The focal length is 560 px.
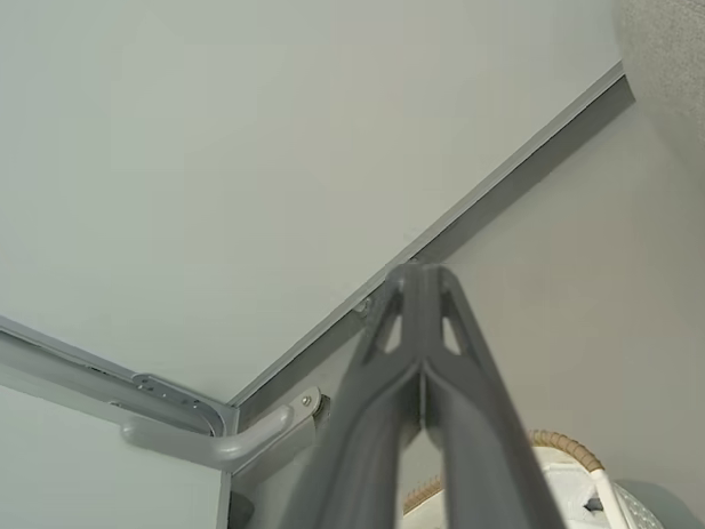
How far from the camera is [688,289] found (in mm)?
530

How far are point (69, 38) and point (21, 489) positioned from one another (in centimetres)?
51.1

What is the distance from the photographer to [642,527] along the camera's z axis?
13.74 inches

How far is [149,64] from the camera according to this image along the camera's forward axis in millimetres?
616

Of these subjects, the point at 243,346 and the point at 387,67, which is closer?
the point at 387,67

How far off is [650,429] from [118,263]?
0.673 m

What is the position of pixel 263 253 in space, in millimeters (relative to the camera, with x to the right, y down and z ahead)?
(-122, -16, 794)

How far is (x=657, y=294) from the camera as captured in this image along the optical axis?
0.555m

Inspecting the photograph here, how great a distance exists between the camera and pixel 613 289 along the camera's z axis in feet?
1.964

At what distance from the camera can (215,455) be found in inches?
34.04

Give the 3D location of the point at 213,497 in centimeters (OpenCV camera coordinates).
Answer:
(-20.0, 33.7, 84.8)

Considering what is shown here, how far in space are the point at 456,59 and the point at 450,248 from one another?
31.5 cm

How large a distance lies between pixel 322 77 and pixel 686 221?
0.431 m

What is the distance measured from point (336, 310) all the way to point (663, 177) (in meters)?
0.495

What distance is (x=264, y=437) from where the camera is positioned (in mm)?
848

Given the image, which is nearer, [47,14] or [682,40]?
[682,40]

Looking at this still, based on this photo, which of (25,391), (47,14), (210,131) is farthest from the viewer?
(25,391)

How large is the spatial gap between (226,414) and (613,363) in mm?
666

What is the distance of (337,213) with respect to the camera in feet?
2.494

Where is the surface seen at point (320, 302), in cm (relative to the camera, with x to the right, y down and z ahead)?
(-4.7, 5.7, 86.5)

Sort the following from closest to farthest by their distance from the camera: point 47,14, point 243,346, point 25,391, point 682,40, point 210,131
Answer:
1. point 682,40
2. point 47,14
3. point 210,131
4. point 25,391
5. point 243,346

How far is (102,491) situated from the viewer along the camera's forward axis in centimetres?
74.5

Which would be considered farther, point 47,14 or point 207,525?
point 207,525
